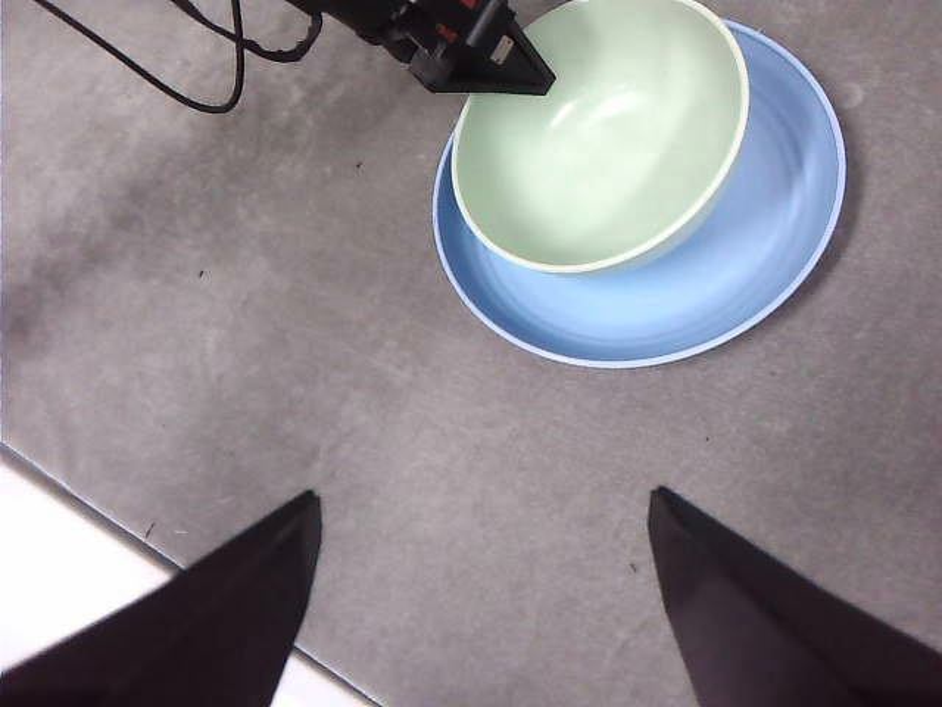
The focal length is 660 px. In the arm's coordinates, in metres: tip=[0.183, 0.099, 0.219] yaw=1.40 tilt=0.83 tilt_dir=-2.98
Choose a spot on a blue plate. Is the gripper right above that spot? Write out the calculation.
Blue plate: pixel (666, 310)
Going straight down, the gripper lands at: (630, 584)
Gap right in the picture ≈ 0.029 m
Gap up in the picture ≈ 0.127 m
Picture right, in the arm's axes = (cos(yaw), sin(yaw)) = (cos(1.40), sin(1.40)) = (0.170, 0.985)
Picture up, in the arm's axes = (-sin(yaw), cos(yaw)) = (-0.985, 0.170)
Move = gap right * picture right + gap up * picture up = 0.029 * (0.170, 0.985) + 0.127 * (-0.985, 0.170) = (-0.120, 0.050) m
New position = tip + move = (0.183, 0.099) + (-0.120, 0.050) = (0.063, 0.149) m
Distance to move = sqrt((-0.120)^2 + 0.050^2) = 0.130 m
Lined up (within 0.02 m)? 0.130 >= 0.02, so no
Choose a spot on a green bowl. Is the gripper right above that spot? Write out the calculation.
Green bowl: pixel (590, 176)
Going straight down, the gripper lands at: (630, 584)
Gap right in the picture ≈ -0.002 m
Gap up in the picture ≈ 0.205 m
Picture right, in the arm's axes = (cos(yaw), sin(yaw)) = (cos(1.40), sin(1.40)) = (0.170, 0.985)
Picture up, in the arm's axes = (-sin(yaw), cos(yaw)) = (-0.985, 0.170)
Move = gap right * picture right + gap up * picture up = -0.002 * (0.170, 0.985) + 0.205 * (-0.985, 0.170) = (-0.202, 0.033) m
New position = tip + move = (0.183, 0.099) + (-0.202, 0.033) = (-0.019, 0.132) m
Distance to move = sqrt((-0.202)^2 + 0.033^2) = 0.205 m
Lined up (within 0.02 m)? 0.205 >= 0.02, so no
